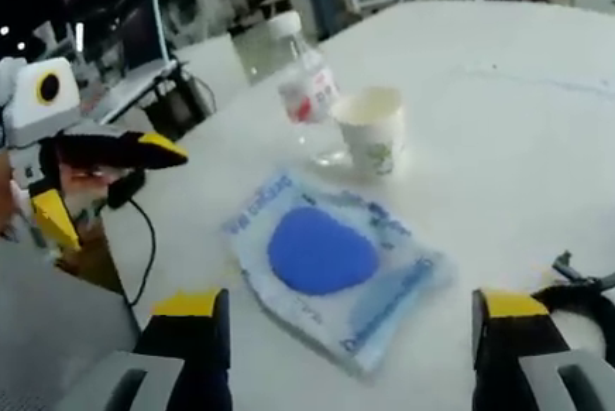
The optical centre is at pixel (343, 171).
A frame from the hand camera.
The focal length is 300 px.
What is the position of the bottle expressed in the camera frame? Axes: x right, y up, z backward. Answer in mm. [-40, 73, -296]
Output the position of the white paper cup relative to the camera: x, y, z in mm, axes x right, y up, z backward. [18, 17, -270]
